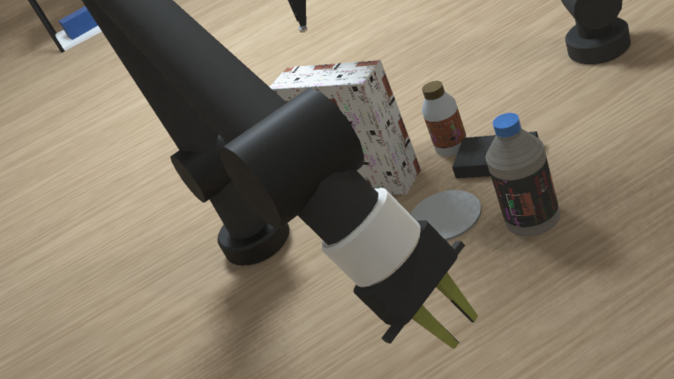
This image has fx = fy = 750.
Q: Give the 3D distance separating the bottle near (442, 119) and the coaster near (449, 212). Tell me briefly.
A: About 5.9 inches.
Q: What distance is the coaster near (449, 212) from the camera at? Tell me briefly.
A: Depth: 39.1 inches.
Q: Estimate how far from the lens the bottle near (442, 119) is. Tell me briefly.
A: 41.9 inches.
